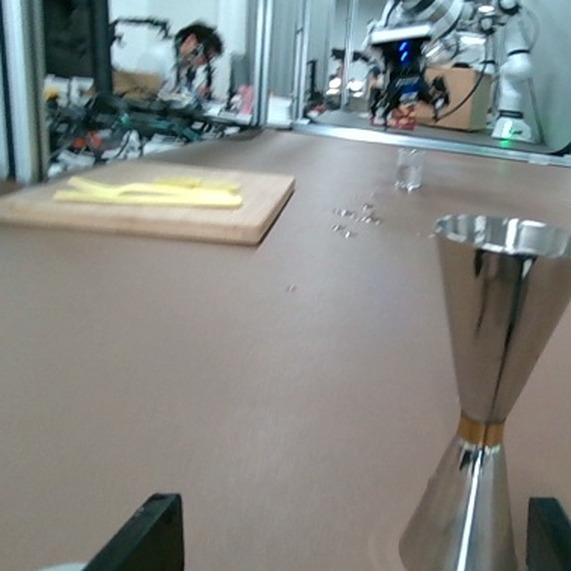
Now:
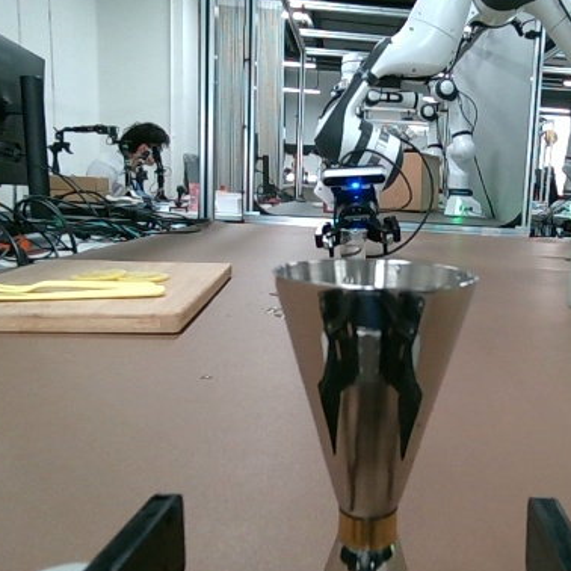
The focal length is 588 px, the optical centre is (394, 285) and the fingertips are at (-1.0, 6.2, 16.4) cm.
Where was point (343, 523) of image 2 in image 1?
[463, 423]
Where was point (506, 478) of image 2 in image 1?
[564, 401]
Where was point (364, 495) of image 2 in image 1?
[482, 405]
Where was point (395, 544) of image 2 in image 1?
[500, 445]
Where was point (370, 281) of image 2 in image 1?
[502, 241]
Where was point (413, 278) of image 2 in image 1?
[540, 242]
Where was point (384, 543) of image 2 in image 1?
[493, 443]
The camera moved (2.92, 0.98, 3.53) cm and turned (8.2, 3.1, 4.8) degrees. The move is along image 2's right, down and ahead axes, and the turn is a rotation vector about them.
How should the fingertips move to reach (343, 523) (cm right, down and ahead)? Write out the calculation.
Same point in image 1: (463, 423)
Lens distortion: small
With the camera's turn undone = (463, 423) rotated by (-8.2, -3.1, -4.8) degrees = (449, 509)
Shift in x = 449 - 343 = 106 px
Pixels from centre = 449 - 394 = 55 px
Depth = (focal length × move right - pixels from centre × move ahead) / shift = (588 × 2.92 - 55 × 3.53) / 106 = (1716.96 - 194.15) / 106 = 1522.81 / 106 = 14.4 cm
Right of the camera = (x - centre x) × depth / focal length = (343 - 394) × 14.4 / 588 = -1.2 cm
Down from the camera = (y - centre y) × depth / focal length = (523 - 285) × 14.4 / 588 = 5.8 cm
From the fingertips = (right, down, depth) - fingertips = (-1.2, 5.8, 14.4) - (-1.0, 6.2, 16.4) = (-0.2, -0.4, -2.0) cm
Between the fingers? yes
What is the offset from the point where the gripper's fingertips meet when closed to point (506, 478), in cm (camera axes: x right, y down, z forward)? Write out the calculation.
Same point in image 1: (564, 401)
Lens distortion: small
With the camera's turn undone = (564, 401) rotated by (-8.2, -3.1, -4.8) degrees = (549, 475)
Shift in x = 549 - 506 = 43 px
Pixels from centre = 549 - 394 = 155 px
Depth = (focal length × move right - pixels from centre × move ahead) / shift = (588 × 2.92 - 155 × 3.53) / 43 = (1716.96 - 547.15) / 43 = 1169.81 / 43 = 27.2 cm
Right of the camera = (x - centre x) × depth / focal length = (506 - 394) × 27.2 / 588 = 5.2 cm
Down from the camera = (y - centre y) × depth / focal length = (478 - 285) × 27.2 / 588 = 8.9 cm
From the fingertips = (right, down, depth) - fingertips = (5.2, 8.9, 27.2) - (-1.0, 6.2, 16.4) = (6.2, 2.7, 10.8) cm
Between the fingers? no
